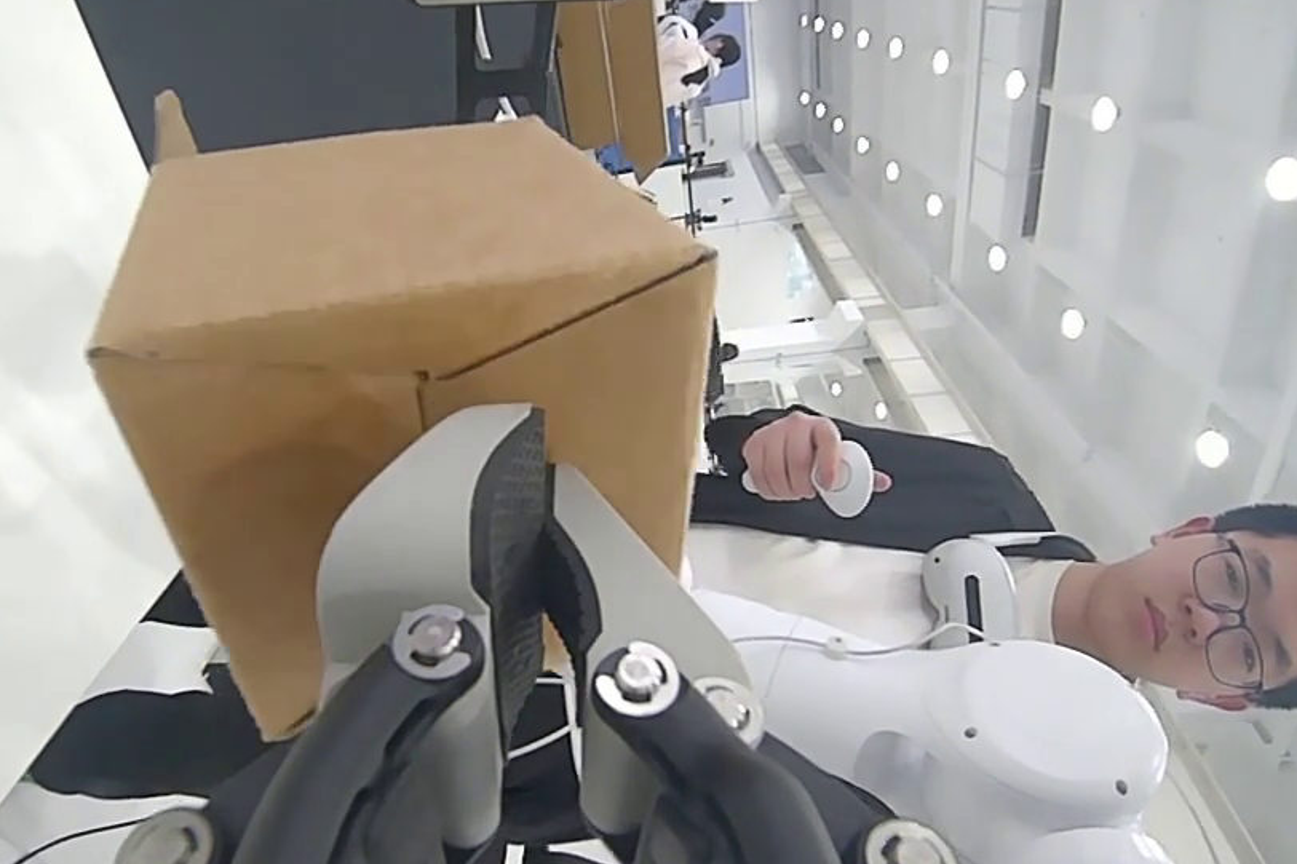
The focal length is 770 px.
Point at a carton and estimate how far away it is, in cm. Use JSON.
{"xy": [372, 264], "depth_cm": 11.3}
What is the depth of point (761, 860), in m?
0.068
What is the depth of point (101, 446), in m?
0.473
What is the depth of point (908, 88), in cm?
670.0
